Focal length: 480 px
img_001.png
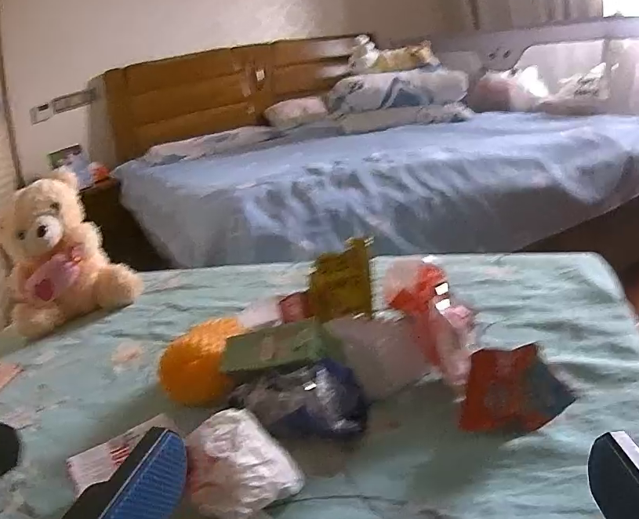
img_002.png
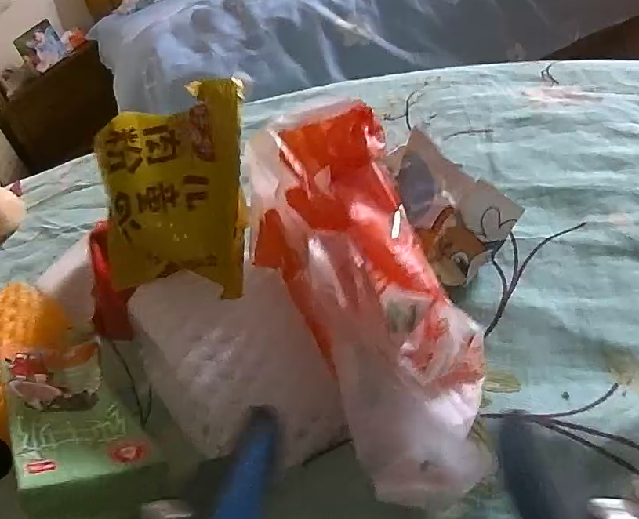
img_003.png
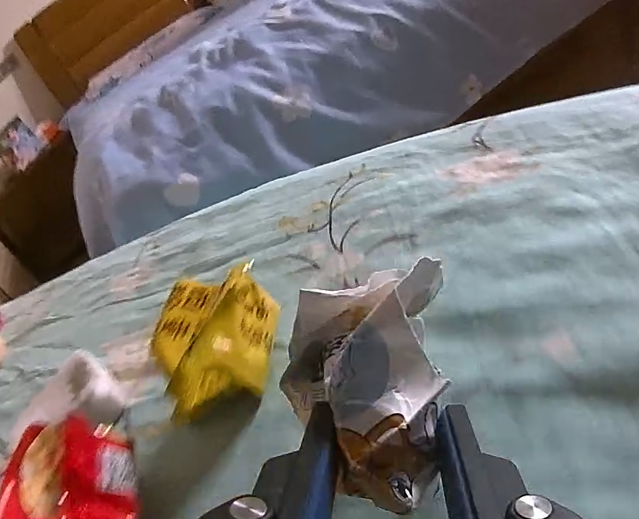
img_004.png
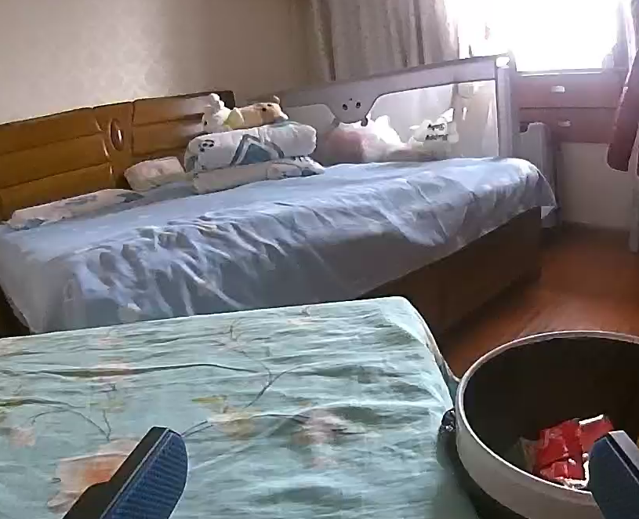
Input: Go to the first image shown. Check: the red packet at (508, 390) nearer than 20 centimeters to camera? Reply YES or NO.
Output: NO.
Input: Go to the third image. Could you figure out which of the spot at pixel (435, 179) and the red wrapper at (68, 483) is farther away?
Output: The spot at pixel (435, 179).
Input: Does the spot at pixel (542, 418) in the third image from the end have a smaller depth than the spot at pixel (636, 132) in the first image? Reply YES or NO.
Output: YES.
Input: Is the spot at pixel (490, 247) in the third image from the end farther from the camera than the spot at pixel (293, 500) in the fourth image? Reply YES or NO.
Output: NO.
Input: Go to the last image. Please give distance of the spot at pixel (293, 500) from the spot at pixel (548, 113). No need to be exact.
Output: 275 centimeters.
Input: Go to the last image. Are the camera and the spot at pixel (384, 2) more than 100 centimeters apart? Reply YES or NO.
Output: YES.
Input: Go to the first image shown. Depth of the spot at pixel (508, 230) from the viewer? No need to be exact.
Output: 97 centimeters.
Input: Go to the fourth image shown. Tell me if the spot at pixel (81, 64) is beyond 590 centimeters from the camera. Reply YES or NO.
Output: NO.
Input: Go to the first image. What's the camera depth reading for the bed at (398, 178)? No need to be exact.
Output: 88 centimeters.
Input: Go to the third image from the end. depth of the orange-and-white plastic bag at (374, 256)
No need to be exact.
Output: 11 centimeters.
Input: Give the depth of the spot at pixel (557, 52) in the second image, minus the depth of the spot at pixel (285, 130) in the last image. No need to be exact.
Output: -148 centimeters.
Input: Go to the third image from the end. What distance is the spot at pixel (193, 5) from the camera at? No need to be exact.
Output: 57 centimeters.
